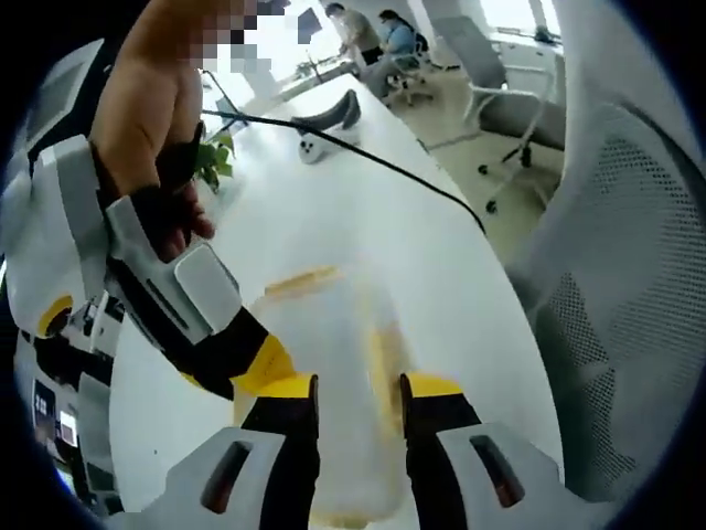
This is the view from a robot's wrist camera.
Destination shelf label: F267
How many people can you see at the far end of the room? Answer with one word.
Two
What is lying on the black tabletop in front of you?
The tabletop is white, not black, and a blurry translucent container with yellowish edges is on it.
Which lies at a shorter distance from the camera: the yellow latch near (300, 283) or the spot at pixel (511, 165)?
the yellow latch near (300, 283)
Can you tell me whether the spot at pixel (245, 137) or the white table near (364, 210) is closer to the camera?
the white table near (364, 210)
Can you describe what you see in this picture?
Gripper jaws with yellow tips reach toward a blurry translucent container on a long table in an office, with a forearm on the left, mesh chairs on the right and people in the background.
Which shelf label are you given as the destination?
Shelf F267
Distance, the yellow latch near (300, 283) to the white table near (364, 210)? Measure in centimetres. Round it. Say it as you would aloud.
twelve centimetres
